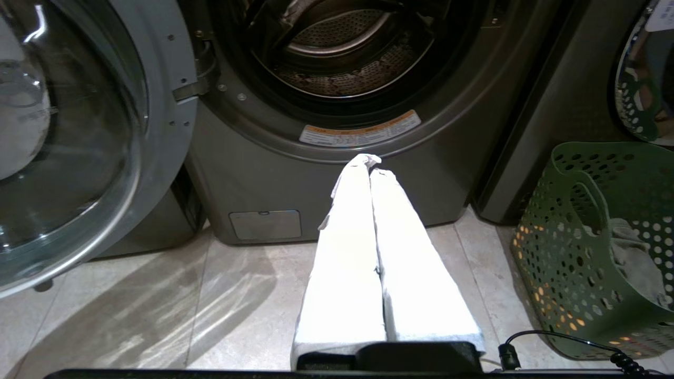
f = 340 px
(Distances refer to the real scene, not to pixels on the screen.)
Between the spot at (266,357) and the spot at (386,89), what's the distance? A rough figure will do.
59 cm
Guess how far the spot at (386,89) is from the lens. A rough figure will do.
68 cm
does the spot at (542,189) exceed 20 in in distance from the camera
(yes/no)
Yes
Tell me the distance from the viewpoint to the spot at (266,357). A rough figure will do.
69 cm
